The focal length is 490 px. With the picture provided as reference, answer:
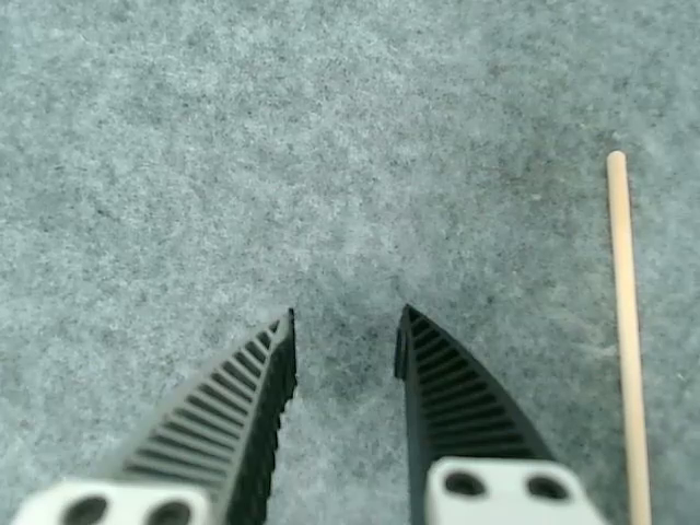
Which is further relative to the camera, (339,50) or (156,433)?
(339,50)

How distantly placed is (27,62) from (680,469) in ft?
0.910

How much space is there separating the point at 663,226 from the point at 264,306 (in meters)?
0.147

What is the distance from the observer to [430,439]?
0.089m

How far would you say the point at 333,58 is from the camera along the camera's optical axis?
0.183m

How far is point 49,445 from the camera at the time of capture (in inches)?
6.80

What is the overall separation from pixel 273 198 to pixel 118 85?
0.232 feet

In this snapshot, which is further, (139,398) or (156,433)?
(139,398)

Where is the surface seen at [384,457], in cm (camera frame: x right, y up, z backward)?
(1.3, -6.8, -17.3)

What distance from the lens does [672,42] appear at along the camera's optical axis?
0.183m

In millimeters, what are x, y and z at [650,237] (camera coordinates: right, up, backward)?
(110, 10, -180)

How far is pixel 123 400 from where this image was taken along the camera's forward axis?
0.174m

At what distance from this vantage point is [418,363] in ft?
0.363

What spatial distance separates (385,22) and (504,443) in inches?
6.14

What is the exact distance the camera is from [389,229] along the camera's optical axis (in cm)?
17.9

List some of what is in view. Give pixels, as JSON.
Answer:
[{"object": "loose chopstick", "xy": [626, 329]}]

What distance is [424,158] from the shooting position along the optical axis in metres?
0.181
